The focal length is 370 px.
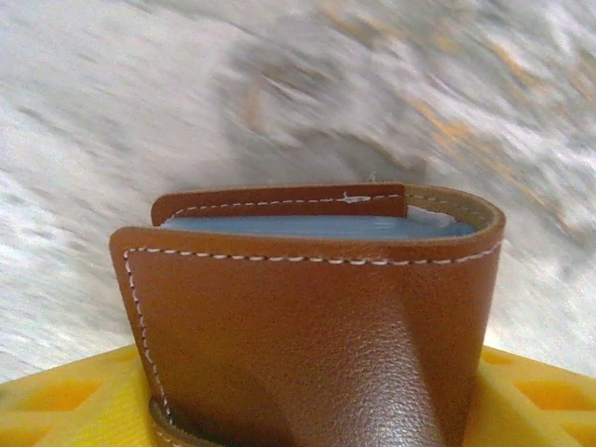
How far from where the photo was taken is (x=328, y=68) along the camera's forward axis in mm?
77

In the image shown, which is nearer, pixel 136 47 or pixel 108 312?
pixel 136 47

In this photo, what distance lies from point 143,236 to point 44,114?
4.1cm

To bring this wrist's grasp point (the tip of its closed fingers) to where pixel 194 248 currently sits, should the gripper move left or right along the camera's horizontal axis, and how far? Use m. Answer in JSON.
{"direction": "left", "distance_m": 0.021}

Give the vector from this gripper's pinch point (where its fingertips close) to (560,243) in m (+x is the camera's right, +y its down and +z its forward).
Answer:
(0.065, -0.030, 0.000)

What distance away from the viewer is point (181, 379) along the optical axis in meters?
0.08

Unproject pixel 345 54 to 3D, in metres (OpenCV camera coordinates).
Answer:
(0.009, -0.036, 0.076)

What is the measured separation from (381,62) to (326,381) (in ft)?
0.22

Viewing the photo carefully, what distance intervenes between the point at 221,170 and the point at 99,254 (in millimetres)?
39

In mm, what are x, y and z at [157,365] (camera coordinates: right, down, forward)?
(-30, 30, 76)

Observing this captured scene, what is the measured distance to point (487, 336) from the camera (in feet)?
0.34

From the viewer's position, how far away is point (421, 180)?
86 millimetres

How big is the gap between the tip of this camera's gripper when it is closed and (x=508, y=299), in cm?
5.7

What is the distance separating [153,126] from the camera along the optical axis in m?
0.08

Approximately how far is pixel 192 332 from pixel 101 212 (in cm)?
4.0

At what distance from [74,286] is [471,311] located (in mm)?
96

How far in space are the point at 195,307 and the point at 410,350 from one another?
0.04 metres

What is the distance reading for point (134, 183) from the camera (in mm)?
86

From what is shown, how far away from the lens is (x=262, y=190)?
0.265 ft

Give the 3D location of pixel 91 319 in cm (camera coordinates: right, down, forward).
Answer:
(-5.8, 2.6, 10.0)

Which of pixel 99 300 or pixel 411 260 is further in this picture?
pixel 99 300

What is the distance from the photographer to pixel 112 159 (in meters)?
0.08

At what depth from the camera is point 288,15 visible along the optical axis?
0.07m

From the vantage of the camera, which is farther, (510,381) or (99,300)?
(99,300)
